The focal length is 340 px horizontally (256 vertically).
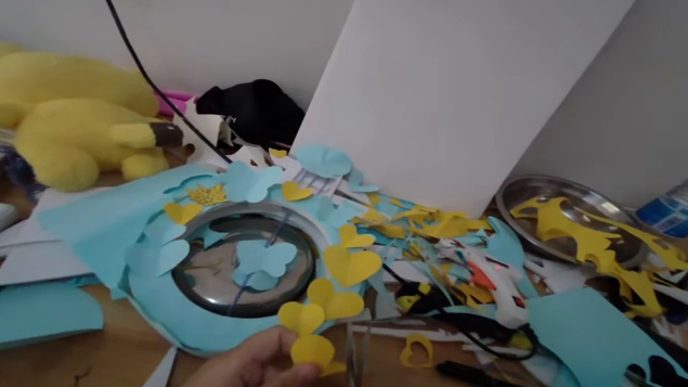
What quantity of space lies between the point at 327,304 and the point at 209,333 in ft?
0.294

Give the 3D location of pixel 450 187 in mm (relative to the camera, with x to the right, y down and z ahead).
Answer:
(141, -11, 461)

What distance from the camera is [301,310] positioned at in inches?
10.95

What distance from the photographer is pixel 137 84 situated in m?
0.432

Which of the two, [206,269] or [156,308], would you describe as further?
[206,269]

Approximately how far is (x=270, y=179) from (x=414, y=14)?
278 millimetres

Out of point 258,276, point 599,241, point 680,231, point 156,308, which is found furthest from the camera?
point 680,231

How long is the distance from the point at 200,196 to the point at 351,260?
0.161m

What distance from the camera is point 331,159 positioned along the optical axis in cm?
44.7

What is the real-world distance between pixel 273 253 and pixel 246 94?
0.945ft

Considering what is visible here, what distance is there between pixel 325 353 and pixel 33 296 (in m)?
0.249

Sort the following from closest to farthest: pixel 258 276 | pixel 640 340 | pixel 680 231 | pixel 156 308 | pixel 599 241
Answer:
pixel 156 308, pixel 258 276, pixel 640 340, pixel 599 241, pixel 680 231

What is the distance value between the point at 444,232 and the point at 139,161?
0.379 metres

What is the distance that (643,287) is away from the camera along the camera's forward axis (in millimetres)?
383

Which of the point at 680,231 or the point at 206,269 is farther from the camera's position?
the point at 680,231

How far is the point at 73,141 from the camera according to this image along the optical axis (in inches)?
13.24

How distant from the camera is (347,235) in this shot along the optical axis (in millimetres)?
331

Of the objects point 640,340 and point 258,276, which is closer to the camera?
point 258,276

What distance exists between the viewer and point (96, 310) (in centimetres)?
28.4

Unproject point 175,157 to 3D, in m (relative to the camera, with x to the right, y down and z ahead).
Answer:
(-0.224, -0.064, 0.447)

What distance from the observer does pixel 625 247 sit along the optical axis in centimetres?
44.1

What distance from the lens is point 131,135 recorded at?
363 millimetres

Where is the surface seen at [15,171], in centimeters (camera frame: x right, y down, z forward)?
(-35.2, -3.1, 35.5)
